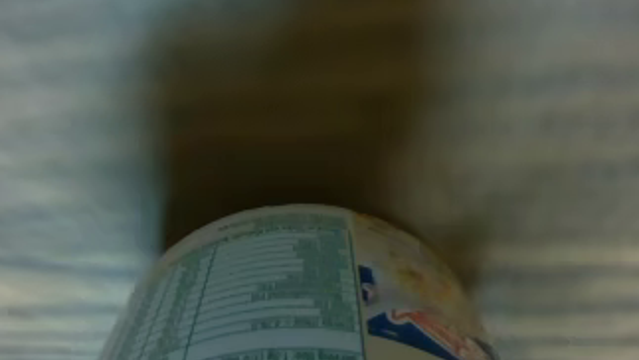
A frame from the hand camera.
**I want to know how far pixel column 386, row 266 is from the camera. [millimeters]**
93 mm

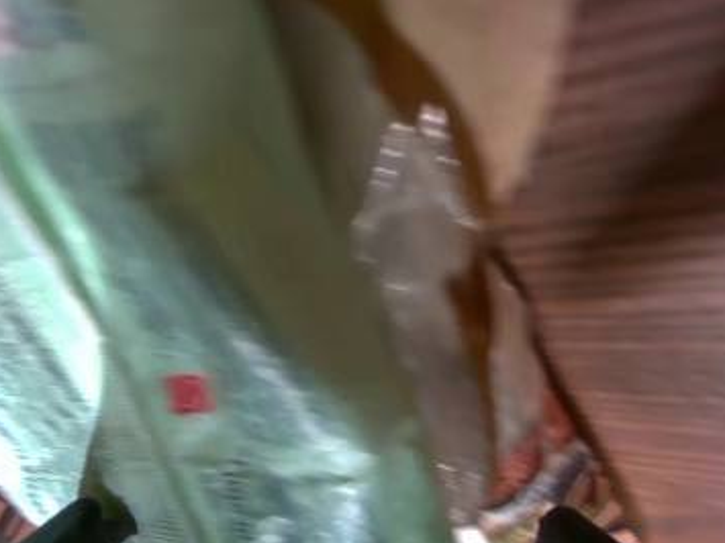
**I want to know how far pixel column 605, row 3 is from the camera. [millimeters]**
69 mm

